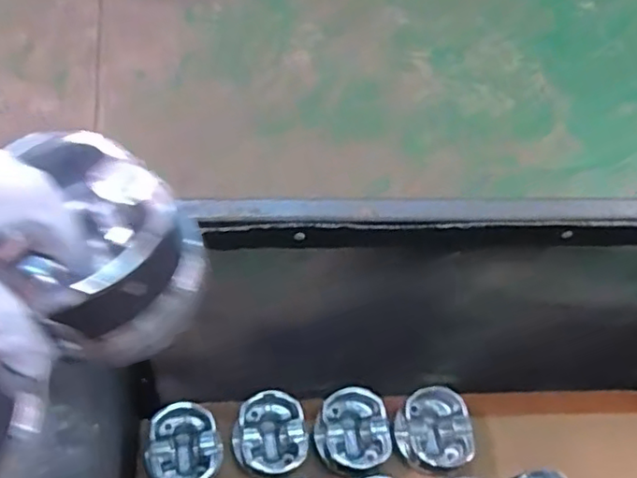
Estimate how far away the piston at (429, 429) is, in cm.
69.0
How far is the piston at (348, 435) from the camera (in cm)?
69.5
